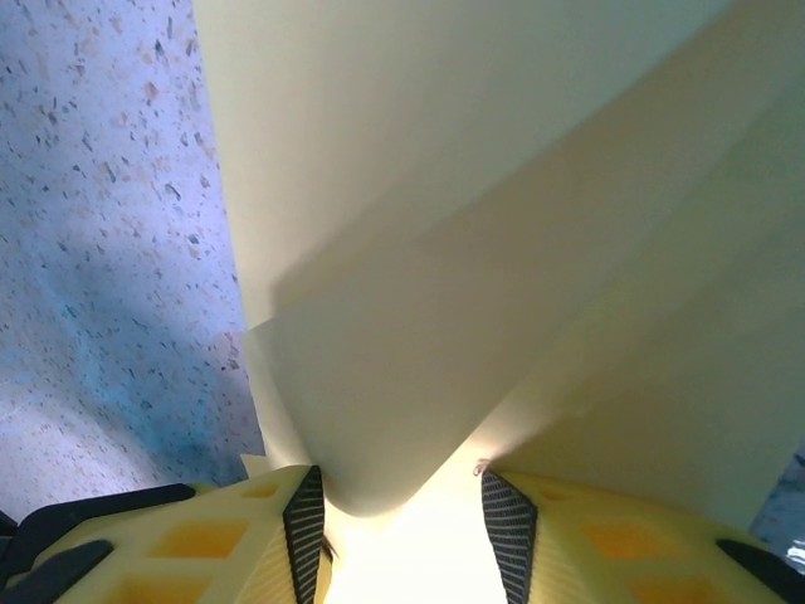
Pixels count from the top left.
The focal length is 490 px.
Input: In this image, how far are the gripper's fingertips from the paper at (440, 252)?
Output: ~0.047 metres
